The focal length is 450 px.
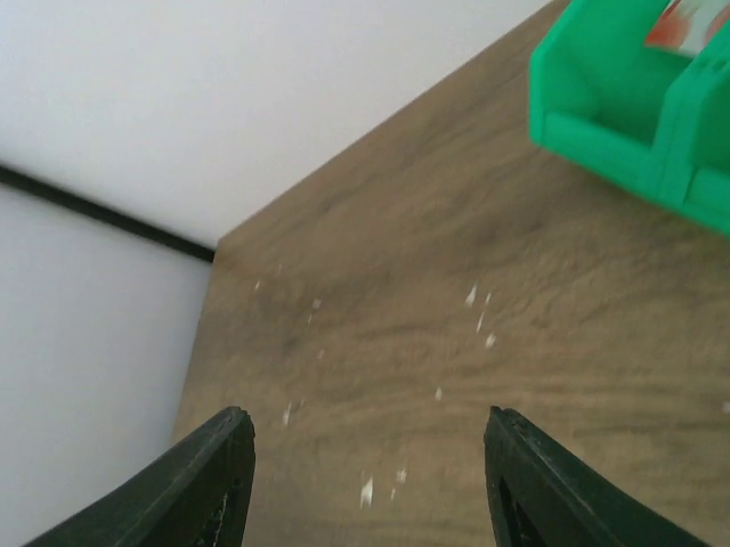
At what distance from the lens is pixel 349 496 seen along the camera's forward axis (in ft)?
1.331

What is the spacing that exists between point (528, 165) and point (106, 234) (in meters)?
0.777

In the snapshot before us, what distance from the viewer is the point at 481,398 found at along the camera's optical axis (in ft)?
1.111

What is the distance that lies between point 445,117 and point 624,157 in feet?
0.825

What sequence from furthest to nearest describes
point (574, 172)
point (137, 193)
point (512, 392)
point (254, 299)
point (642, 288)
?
1. point (137, 193)
2. point (254, 299)
3. point (574, 172)
4. point (512, 392)
5. point (642, 288)

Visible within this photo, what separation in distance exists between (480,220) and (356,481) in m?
0.263

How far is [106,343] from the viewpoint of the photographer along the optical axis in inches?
30.94

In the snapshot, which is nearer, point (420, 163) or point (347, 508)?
point (347, 508)

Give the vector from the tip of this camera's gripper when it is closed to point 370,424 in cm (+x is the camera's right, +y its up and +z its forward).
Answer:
(0.5, -10.8, 32.2)

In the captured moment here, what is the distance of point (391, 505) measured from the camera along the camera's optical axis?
0.366 meters

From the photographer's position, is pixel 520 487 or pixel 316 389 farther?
pixel 316 389

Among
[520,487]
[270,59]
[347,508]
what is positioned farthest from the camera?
[270,59]

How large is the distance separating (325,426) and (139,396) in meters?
0.498

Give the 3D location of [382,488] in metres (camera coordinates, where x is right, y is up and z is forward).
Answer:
(0.017, -0.184, 0.379)

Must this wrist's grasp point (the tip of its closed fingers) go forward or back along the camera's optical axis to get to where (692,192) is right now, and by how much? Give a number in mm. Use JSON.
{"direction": "forward", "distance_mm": 143}

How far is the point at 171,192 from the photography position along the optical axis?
0.781 meters

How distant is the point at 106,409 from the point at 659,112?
861 mm

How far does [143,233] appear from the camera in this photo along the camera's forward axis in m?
0.866

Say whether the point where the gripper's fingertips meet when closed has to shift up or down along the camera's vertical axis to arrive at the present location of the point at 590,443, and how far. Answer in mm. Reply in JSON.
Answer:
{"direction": "down", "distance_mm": 71}

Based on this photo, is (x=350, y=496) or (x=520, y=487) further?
(x=350, y=496)

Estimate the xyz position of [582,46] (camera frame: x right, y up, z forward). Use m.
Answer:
(0.156, 0.162, 0.313)

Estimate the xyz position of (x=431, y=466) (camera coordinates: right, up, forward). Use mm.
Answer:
(55, -153, 351)

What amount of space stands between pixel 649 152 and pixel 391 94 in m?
0.354

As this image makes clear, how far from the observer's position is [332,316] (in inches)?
20.57

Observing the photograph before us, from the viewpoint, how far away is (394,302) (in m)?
0.452

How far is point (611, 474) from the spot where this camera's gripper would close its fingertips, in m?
0.232

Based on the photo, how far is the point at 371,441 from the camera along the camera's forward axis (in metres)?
0.408
